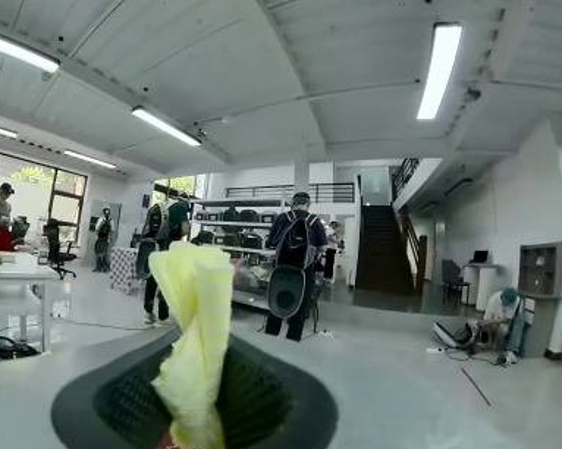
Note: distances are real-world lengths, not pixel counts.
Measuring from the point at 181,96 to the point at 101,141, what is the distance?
223.9 cm

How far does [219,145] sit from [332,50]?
253.0 centimetres

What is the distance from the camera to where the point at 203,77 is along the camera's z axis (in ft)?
6.536

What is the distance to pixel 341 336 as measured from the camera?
273.0 cm

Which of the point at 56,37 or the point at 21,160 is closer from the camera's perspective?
the point at 56,37

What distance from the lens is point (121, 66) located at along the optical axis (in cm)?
156.5

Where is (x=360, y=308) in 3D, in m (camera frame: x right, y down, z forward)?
(1.243, 1.253, 3.390)

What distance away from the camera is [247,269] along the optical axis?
11.437ft

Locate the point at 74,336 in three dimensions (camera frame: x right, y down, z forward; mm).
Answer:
(-1703, 1048, 1237)

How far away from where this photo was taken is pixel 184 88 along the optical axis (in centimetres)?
213.2

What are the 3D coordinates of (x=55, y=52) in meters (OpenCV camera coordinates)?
(-2.014, -1.763, 1.030)

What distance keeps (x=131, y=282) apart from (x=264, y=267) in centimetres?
210.7

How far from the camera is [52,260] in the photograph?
2.436 metres

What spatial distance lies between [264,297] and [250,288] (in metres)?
0.361

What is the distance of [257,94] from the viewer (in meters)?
2.384

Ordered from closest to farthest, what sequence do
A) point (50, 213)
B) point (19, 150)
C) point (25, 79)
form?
point (25, 79)
point (19, 150)
point (50, 213)

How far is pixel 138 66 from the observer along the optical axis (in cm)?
163.8

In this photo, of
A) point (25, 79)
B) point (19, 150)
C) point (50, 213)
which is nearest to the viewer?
point (25, 79)

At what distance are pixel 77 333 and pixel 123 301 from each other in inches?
47.06

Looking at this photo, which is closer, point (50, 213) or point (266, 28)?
point (266, 28)

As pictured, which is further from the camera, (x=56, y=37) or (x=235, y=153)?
(x=235, y=153)

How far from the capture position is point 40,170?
2937 millimetres

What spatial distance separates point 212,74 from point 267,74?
58.2 cm
